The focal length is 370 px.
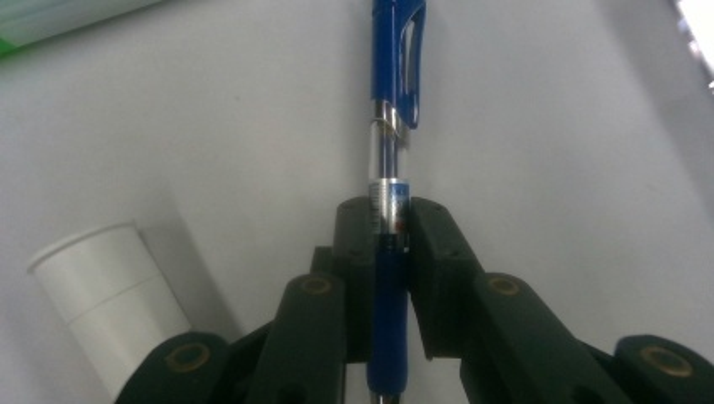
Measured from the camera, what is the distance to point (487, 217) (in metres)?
0.125

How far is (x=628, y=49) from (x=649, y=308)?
0.312ft

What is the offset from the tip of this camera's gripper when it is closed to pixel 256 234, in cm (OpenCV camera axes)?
(-4.1, 0.4, 0.6)

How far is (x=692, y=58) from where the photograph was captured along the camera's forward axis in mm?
138

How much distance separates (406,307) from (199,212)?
0.234ft

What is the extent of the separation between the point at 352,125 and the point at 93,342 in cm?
9.4

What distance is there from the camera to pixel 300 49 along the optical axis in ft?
0.408

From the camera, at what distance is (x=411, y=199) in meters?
0.094

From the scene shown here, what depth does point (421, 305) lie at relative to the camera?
77 mm

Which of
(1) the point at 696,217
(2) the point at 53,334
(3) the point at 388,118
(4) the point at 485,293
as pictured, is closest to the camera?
(4) the point at 485,293

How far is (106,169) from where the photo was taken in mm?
115

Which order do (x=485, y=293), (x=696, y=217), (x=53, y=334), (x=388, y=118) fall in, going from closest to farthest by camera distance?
(x=485, y=293), (x=388, y=118), (x=53, y=334), (x=696, y=217)

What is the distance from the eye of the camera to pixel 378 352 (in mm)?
90

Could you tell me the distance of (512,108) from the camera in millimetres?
130

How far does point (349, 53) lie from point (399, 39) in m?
0.041

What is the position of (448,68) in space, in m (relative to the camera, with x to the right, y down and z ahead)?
(0.032, -0.047, 0.129)

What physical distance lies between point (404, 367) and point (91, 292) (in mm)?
80

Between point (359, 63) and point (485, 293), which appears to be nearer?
point (485, 293)

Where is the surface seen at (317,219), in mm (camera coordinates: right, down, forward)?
(-13, 6, 120)

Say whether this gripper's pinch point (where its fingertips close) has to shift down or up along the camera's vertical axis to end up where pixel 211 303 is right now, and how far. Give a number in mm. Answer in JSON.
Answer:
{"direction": "down", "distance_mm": 25}

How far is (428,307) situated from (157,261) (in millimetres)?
87

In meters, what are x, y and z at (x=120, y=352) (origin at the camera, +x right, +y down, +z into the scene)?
(-0.058, 0.037, 0.090)

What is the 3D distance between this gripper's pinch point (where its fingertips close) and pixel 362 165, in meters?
0.022

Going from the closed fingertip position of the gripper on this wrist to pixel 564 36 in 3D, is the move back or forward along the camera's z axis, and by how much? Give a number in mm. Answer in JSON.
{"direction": "forward", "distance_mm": 21}

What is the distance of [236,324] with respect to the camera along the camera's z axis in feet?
0.377

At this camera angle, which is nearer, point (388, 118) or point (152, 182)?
point (388, 118)

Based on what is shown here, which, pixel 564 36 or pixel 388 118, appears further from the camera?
pixel 564 36
